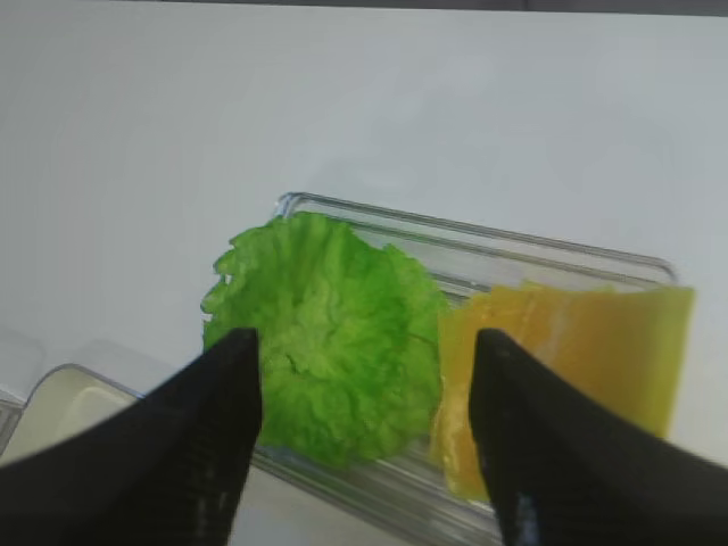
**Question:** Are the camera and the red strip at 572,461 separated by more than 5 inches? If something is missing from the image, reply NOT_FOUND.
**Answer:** NOT_FOUND

**Question:** lettuce visible?
**Answer:** yes

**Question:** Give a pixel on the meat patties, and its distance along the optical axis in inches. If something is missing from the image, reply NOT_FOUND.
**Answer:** NOT_FOUND

